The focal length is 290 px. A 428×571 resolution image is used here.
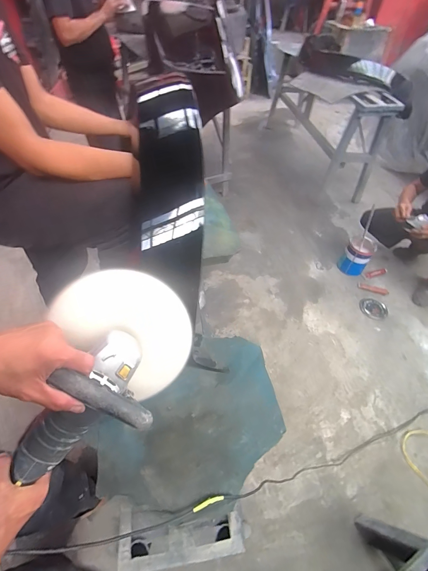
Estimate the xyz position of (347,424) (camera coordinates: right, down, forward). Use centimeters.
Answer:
(54.8, 56.8, 119.6)

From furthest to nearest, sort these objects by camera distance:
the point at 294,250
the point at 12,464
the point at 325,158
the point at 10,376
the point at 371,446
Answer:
the point at 325,158, the point at 294,250, the point at 371,446, the point at 12,464, the point at 10,376

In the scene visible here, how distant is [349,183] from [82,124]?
6.614ft

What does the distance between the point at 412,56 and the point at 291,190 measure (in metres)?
1.08

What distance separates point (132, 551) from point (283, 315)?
1.18 metres

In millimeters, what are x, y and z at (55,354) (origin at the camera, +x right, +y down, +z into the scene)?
(-184, 80, 340)

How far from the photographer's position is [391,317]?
59.16 inches

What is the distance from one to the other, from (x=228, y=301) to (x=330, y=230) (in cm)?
88.8

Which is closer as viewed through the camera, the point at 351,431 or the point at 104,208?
the point at 104,208

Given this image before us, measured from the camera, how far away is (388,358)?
1360 mm

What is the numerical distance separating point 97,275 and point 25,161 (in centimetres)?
30.5

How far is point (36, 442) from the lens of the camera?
0.42 meters

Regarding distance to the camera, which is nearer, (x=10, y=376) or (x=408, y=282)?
(x=10, y=376)

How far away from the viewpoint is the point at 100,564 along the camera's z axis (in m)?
0.91

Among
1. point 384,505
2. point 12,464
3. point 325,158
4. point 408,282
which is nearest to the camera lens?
point 12,464

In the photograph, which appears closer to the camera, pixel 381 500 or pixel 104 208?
pixel 104 208

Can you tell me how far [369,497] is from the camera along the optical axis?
3.349ft

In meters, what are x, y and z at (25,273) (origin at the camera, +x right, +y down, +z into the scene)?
(-1.059, -0.066, 1.639)

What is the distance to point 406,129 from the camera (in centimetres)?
208.1

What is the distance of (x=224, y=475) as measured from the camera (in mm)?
658

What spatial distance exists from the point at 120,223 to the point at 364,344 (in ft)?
4.26

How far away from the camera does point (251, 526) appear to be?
1.00m

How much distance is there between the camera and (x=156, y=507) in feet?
2.02
